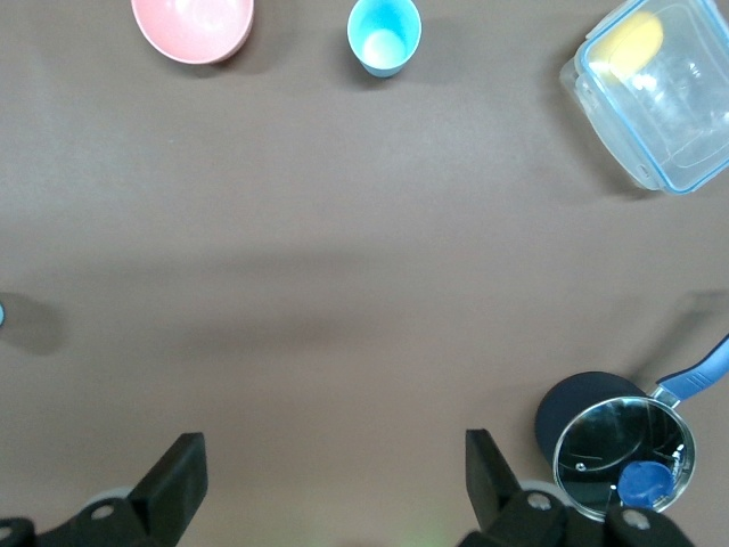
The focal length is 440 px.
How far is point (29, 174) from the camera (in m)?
0.574
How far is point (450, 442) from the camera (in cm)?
63.1
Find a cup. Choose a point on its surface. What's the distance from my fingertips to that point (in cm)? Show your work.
Where the fingertips would meet: pixel (338, 435), depth ≈ 16.4 cm
Cup: pixel (383, 27), depth ≈ 51.9 cm
Forward = object depth - fingertip depth = 51.9 - 16.4 = 35.5 cm
Right of the fingertips ≈ 3.0 cm
Down from the fingertips ≈ -35.3 cm
Straight-line distance = √(forward² + right² + down²) = √(35.5² + 3.0² + (-35.3)²) = 50.2 cm
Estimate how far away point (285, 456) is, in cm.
64.4
